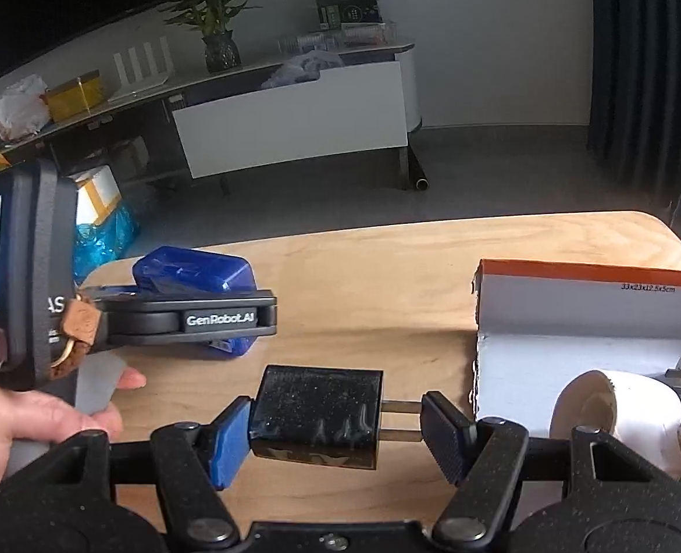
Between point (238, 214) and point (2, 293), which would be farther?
point (238, 214)

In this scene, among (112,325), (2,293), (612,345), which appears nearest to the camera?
(2,293)

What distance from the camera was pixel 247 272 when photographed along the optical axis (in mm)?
256

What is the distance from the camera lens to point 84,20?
1.168 meters

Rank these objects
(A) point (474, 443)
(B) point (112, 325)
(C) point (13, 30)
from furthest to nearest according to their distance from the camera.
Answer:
(C) point (13, 30) → (B) point (112, 325) → (A) point (474, 443)

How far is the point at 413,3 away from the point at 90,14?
1.129 m

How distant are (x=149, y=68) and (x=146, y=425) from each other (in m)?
1.462

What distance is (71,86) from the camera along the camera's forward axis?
47.11 inches

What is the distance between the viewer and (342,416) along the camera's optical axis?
0.122 meters

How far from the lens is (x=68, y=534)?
0.152 feet

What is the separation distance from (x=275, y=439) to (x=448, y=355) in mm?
153

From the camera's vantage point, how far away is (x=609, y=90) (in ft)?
3.676

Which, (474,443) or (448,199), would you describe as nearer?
(474,443)

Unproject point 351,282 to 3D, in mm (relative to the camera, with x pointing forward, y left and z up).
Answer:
(318, -8, -5)

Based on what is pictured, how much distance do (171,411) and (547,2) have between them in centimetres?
158.6

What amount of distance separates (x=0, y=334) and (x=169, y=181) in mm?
1544

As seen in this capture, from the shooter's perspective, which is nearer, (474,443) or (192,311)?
(474,443)

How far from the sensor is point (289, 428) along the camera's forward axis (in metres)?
0.119

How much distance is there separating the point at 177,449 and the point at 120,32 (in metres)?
1.658

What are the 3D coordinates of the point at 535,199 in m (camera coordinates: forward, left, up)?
(1.152, -0.560, 0.226)

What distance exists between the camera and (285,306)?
0.309 meters

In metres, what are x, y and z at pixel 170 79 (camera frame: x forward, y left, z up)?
(1.271, 0.566, 0.668)

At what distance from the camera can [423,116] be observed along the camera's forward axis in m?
1.482
